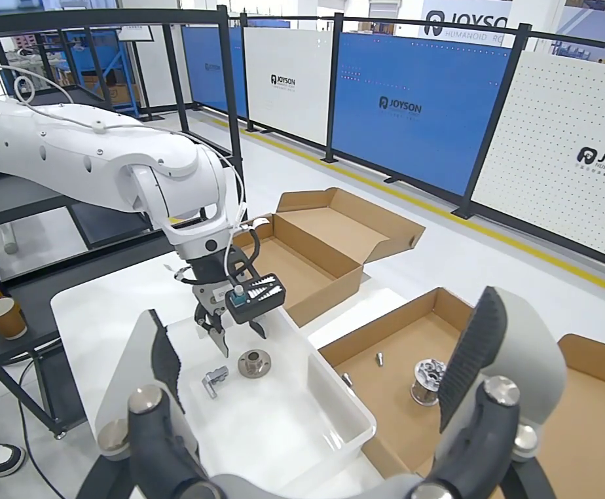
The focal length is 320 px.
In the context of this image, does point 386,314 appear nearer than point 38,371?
Yes

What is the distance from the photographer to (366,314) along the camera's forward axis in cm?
59.3

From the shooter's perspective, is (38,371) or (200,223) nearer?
(200,223)

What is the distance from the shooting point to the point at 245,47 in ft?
10.502

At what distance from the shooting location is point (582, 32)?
2.001 metres

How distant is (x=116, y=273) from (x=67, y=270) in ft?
1.425

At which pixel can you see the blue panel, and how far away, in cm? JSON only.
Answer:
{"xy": [403, 107], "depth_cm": 220.4}

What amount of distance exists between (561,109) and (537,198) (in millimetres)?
480

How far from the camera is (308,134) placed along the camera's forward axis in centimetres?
296.7

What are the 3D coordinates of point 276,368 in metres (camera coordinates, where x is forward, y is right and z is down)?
(0.505, -0.045, 0.198)

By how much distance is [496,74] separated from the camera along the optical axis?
1.704 meters

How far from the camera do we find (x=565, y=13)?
2091 mm

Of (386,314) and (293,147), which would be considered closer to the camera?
(386,314)

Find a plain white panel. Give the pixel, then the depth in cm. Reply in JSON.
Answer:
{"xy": [285, 82], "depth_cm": 297.0}

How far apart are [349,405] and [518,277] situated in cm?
155.8

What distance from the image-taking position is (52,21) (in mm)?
619

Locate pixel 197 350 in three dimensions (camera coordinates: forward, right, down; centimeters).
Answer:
(53.6, -17.9, 17.4)

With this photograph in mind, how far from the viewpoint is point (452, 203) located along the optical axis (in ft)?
7.222

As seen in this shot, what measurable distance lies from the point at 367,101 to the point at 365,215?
1.875m
